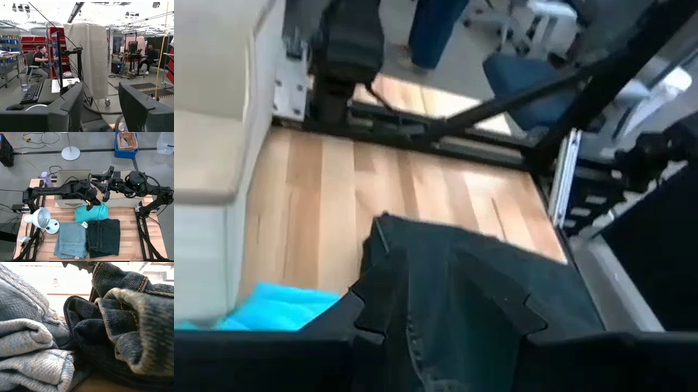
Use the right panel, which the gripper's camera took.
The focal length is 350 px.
If the end effector wanted to touch the dark jeans at column 517, row 265, how should it shift along each of its own axes? Reply in plain English.
That's 0.130 m to the right, 0.154 m down and 0.258 m forward.

Work out how much the end effector should move sideways and vertically to point at the shirt at column 270, row 310. Reply in plain English.
It needs 0.109 m to the left and 0.124 m down.

Would the hand remain short of the shirt at column 270, row 310 following a 0.09 m forward move along its axis? True or false?
true

